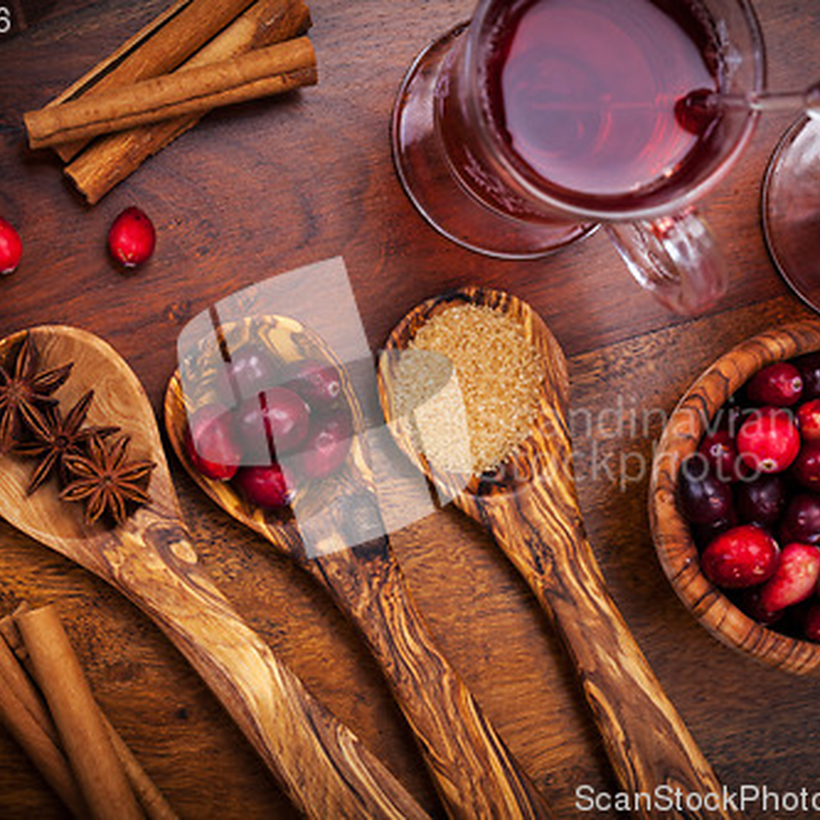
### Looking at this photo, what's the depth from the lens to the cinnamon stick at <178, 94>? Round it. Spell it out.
thirteen inches

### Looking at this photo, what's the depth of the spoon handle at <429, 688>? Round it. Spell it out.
thirteen inches

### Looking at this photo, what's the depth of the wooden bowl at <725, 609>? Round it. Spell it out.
thirteen inches

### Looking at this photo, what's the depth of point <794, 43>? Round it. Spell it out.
fourteen inches

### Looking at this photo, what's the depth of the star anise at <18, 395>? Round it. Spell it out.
thirteen inches

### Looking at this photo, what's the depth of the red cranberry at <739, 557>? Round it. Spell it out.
thirteen inches

